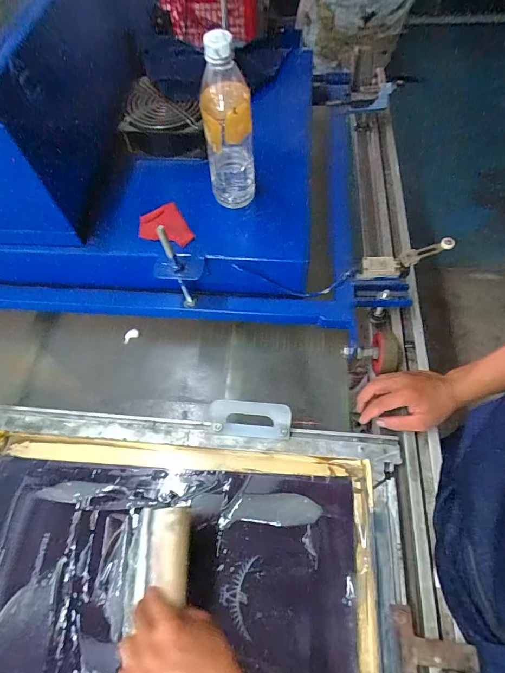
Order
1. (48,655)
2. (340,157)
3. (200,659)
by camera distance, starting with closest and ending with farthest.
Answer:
1. (200,659)
2. (48,655)
3. (340,157)

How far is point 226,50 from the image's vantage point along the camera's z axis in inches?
14.97

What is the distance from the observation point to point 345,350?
1.911 ft

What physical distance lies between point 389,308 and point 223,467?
1.201 ft

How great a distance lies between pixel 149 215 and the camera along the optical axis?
0.55 m

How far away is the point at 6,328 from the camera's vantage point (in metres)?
0.63

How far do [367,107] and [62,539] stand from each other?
961mm

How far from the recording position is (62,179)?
527mm

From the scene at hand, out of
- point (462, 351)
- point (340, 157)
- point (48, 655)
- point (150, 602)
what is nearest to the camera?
point (150, 602)

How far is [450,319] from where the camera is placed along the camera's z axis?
61.2 cm

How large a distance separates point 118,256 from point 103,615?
1.585 feet

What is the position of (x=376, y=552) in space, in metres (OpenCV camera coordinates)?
(0.162, 0.281, 0.477)

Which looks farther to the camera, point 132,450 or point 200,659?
point 132,450

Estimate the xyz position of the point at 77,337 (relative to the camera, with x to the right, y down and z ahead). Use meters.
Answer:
(-0.307, 0.001, 0.644)

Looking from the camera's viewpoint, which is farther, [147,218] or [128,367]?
[128,367]

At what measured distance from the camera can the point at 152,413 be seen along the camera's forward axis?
603mm

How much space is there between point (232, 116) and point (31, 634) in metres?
0.69

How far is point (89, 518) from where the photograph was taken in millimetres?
530

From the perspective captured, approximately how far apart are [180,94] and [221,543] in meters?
0.66

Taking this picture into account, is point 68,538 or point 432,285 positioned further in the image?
point 432,285

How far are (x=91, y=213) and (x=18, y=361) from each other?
283mm

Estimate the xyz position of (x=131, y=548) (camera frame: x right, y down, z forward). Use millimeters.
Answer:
(-167, 294, 509)

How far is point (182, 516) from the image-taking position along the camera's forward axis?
441 mm
